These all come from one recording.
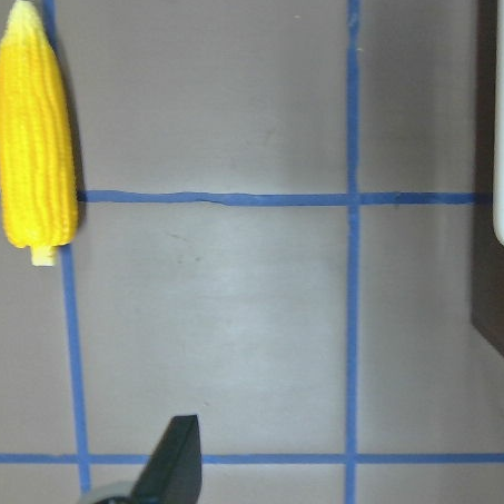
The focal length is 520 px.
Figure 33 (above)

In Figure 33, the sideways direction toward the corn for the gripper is left.
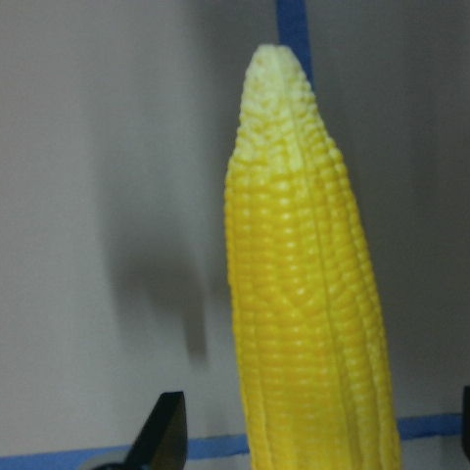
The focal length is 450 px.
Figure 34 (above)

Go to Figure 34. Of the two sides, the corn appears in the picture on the right.
